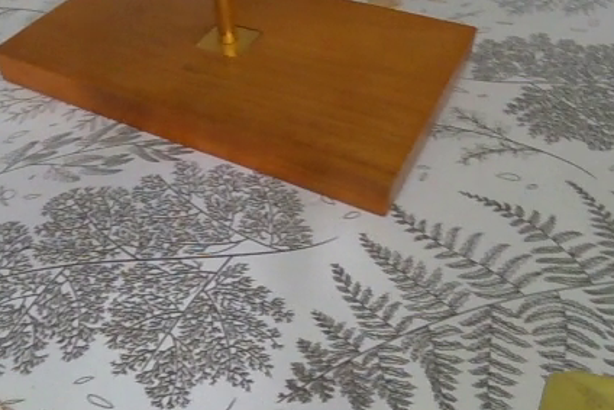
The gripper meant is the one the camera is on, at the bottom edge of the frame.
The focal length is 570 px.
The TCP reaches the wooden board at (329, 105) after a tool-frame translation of 3 centimetres right, 0 centimetres up and 17 centimetres forward.
